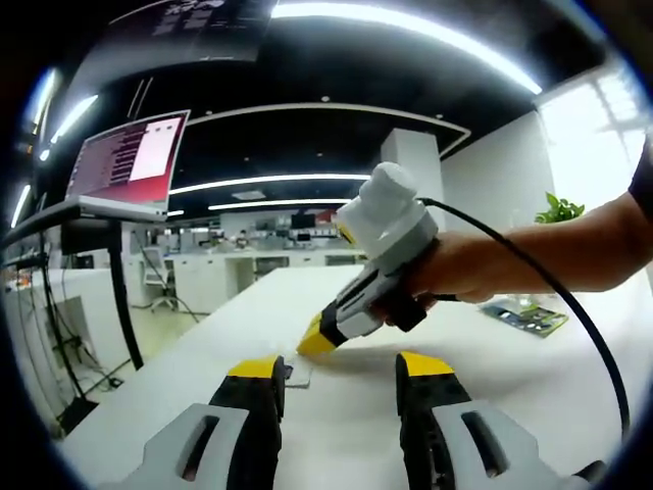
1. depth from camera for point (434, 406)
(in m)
0.061m
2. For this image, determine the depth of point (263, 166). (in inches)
164.6in
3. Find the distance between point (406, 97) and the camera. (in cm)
207.1cm
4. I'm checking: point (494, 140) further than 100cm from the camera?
Yes
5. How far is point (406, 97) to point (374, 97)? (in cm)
40.4cm
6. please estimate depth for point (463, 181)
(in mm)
3184mm
